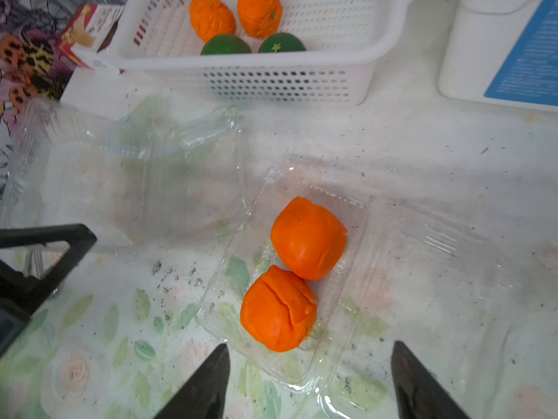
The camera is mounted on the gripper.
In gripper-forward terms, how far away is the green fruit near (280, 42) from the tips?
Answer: 0.288 m
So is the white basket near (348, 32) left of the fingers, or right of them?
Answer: right
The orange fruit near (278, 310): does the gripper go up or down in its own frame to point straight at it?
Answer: down
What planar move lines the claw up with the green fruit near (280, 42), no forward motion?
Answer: 0.038 m to the left and 0.139 m up
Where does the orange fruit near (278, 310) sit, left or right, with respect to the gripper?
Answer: left
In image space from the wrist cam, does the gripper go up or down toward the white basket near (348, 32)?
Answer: up
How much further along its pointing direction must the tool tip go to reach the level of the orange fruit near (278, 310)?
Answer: 0.092 m
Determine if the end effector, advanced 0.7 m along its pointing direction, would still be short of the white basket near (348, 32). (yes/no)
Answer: no
